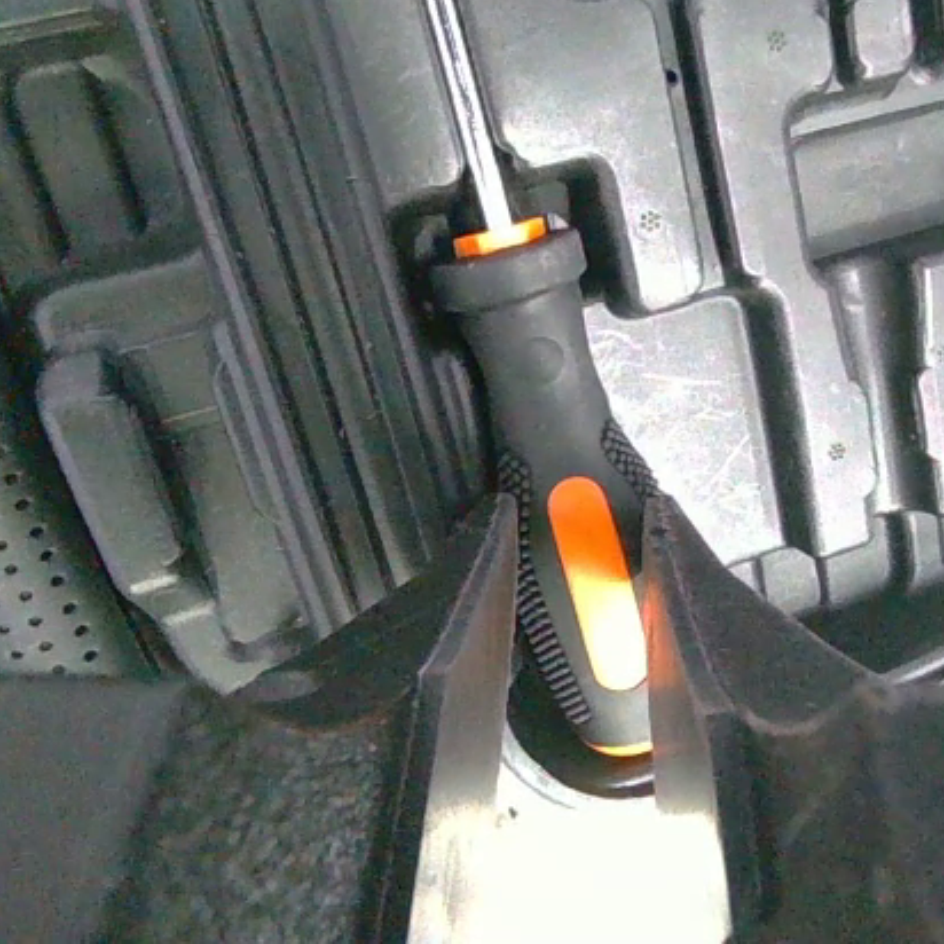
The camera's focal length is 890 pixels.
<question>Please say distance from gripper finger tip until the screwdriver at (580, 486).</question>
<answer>Around 1.4 centimeters</answer>
